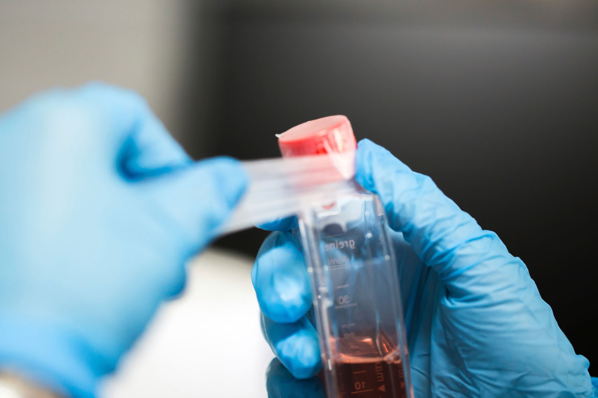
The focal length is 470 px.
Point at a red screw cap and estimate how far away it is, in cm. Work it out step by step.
Position in the image: (318, 137)
Edges: (278, 144), (352, 131)
Span in pixels = sqrt((352 - 278)**2 + (144 - 131)**2) = 75 px
Real span ~ 2.5 cm
Distance = focal length * real span / span in pixels = 470 * 2.5 / 75 = 15.7 cm
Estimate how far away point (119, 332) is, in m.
0.11
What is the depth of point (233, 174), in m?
0.13
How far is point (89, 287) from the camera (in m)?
0.11
